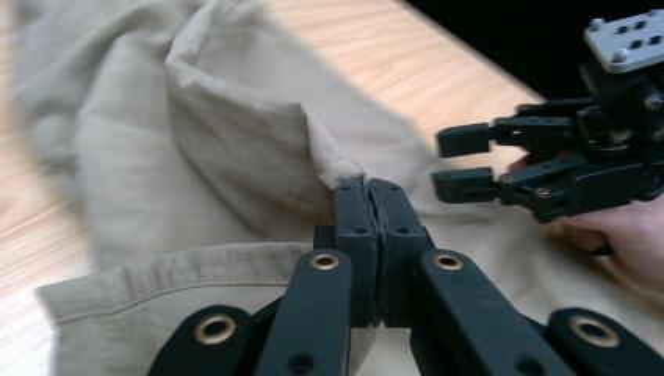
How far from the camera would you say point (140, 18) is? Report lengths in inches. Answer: 10.9 inches
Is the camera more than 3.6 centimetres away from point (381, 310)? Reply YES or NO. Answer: YES
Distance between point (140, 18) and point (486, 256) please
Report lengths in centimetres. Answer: 33.2 centimetres
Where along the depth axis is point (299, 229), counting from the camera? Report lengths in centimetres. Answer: 20.5 centimetres
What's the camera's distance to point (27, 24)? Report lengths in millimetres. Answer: 267 millimetres
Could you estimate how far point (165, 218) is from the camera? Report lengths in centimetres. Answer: 19.9 centimetres
